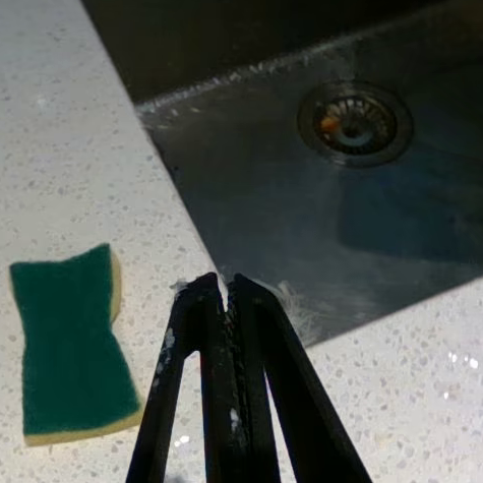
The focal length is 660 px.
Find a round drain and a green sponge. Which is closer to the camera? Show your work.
Round drain: pixel (355, 120), depth ≈ 69.3 cm
Green sponge: pixel (79, 393), depth ≈ 31.6 cm
Compare the depths: 31.6 < 69.3
Closer to the camera: green sponge
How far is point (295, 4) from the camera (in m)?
0.67
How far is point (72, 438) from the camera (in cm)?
31.8
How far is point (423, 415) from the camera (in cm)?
31.8
